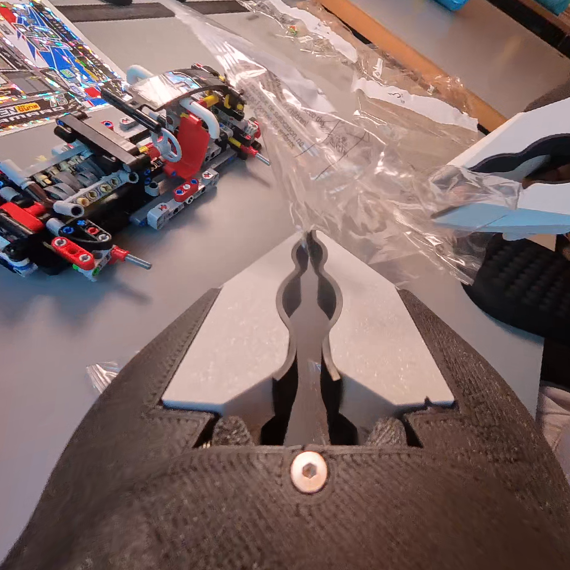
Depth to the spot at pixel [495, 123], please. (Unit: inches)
19.5 inches.
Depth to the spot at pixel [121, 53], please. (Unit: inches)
12.5 inches.
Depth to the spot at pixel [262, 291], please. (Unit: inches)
3.8 inches.
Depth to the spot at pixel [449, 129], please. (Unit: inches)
16.7 inches.
